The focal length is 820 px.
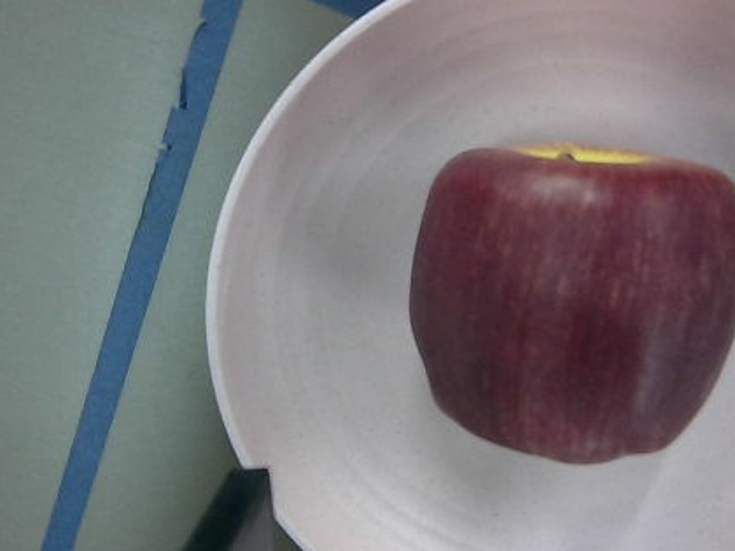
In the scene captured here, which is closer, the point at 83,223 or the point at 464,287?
the point at 464,287

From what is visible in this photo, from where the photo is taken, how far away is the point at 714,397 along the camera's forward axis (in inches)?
9.33

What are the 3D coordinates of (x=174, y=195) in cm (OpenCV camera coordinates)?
(-5.6, -2.3, 24.6)

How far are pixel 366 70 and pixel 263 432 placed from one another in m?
0.104

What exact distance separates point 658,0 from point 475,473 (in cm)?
14.5

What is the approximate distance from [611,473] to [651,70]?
0.397 feet

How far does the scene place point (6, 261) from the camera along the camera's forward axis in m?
0.257

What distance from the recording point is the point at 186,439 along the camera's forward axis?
265mm

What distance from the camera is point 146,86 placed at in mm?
239

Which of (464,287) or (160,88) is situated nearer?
(464,287)

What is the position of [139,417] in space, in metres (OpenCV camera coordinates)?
(-0.071, 0.044, 0.265)

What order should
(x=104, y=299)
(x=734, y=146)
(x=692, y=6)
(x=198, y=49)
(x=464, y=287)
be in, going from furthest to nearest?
(x=104, y=299) → (x=198, y=49) → (x=734, y=146) → (x=692, y=6) → (x=464, y=287)

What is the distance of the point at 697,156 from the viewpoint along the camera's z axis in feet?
0.715

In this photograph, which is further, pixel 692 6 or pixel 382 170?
pixel 382 170

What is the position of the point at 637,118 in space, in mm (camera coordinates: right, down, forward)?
(73, -43, 217)

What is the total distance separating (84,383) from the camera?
26.4cm

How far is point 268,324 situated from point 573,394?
10.2cm

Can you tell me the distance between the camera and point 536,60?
0.695 ft

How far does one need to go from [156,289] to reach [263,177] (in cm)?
6.1

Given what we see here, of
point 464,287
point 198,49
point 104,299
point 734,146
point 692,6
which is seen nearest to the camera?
point 464,287

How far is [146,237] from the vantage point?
250 mm

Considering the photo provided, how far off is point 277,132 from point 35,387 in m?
0.122

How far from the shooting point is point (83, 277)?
25.6cm
